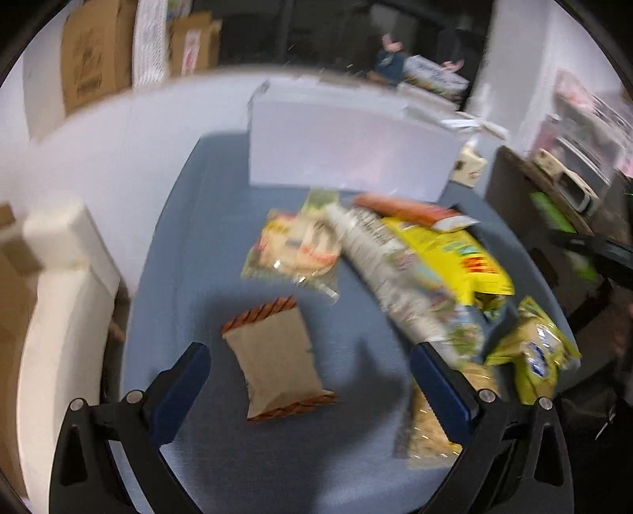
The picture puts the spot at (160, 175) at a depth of 0.452 m.
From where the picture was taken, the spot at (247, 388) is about 0.145 m away.
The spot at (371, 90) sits 0.401 m from the camera.
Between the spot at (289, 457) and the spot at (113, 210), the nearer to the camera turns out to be the spot at (289, 457).
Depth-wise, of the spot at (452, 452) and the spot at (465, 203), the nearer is the spot at (452, 452).
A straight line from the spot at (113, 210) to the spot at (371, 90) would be 0.701 m long.
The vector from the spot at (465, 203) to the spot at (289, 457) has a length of 0.461 m.
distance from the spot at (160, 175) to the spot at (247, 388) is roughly 0.533 m
